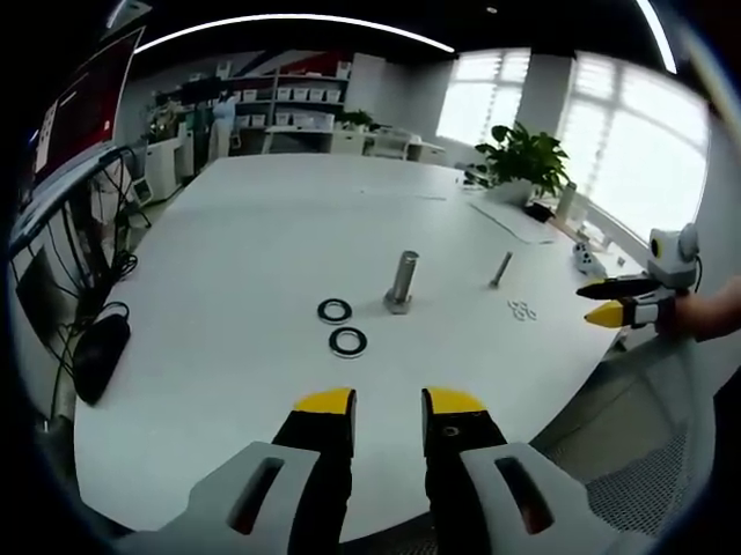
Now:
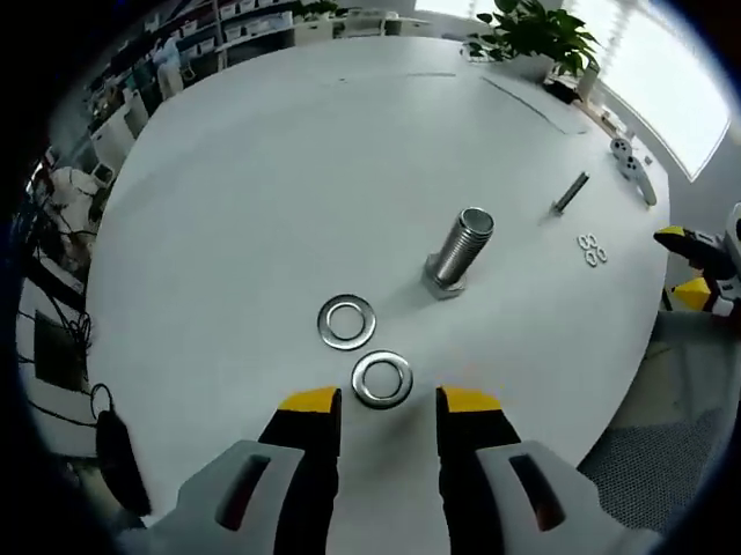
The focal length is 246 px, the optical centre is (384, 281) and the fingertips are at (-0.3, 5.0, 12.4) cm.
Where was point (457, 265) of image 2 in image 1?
[402, 285]
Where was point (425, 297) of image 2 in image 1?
[384, 311]
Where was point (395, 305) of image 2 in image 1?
[365, 311]
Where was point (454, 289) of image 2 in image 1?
[401, 306]
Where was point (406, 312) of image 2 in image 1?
[371, 315]
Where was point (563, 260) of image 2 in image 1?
[492, 312]
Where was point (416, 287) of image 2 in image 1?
[379, 304]
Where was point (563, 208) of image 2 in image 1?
[498, 281]
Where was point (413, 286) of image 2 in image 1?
[378, 304]
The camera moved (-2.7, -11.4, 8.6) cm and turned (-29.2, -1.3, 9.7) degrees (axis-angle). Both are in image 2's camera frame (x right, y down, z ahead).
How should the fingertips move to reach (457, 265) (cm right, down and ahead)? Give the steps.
In image 1: (402, 285)
Lens distortion: small
With the camera's turn undone = (402, 285) rotated by (29.2, 1.3, -9.7) degrees = (399, 145)
Shift in y = 145 - 265 = -120 px
Pixels from centre = 145 - 281 = -136 px
Depth = (focal length · move down - pixels from centre · move ahead) / shift = (246 · (-11.4) - (-136) · 8.6) / (-120) = (-2804.4 - (-1169.6)) / (-120) = -1634.8 / (-120) = 13.6 cm
Right of the camera ≈ 4.2 cm
Down from the camera ≈ -0.9 cm
Offset = (right, down, depth) - fingertips = (4.2, -0.9, 13.6) - (-0.3, 5.0, 12.4) = (4.5, -5.9, 1.2) cm
Is that point where the fingertips would close? no
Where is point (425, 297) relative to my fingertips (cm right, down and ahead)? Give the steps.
In image 1: (384, 311)
Lens distortion: small
With the camera's turn undone = (384, 311) rotated by (29.2, 1.3, -9.7) degrees = (384, 180)
Shift in y = 180 - 297 = -117 px
Pixels from centre = 180 - 281 = -101 px
Depth = (focal length · move down - pixels from centre · move ahead) / shift = (246 · (-11.4) - (-101) · 8.6) / (-117) = (-2804.4 - (-868.6)) / (-117) = -1935.8 / (-117) = 16.5 cm
Right of the camera = (x - centre x) · depth / focal length = (425 - 384) · 16.5 / 246 = 2.8 cm
Down from the camera = (y - centre y) · depth / focal length = (297 - 281) · 16.5 / 246 = 1.1 cm
Offset = (right, down, depth) - fingertips = (2.8, 1.1, 16.5) - (-0.3, 5.0, 12.4) = (3.1, -3.9, 4.1) cm
Is that point where the fingertips would close? no
